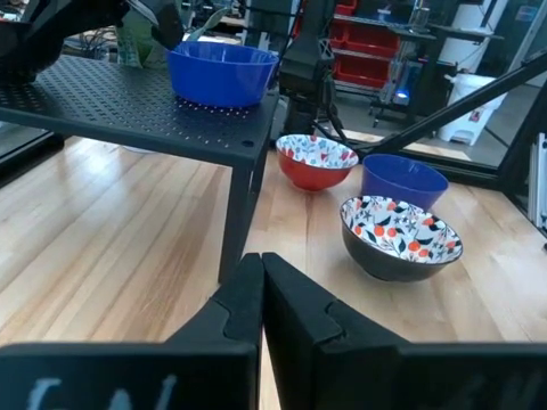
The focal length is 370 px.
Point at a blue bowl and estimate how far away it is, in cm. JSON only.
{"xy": [220, 73], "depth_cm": 34.3}
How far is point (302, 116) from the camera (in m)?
0.63
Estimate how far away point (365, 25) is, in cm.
363.8
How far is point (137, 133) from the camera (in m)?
0.29
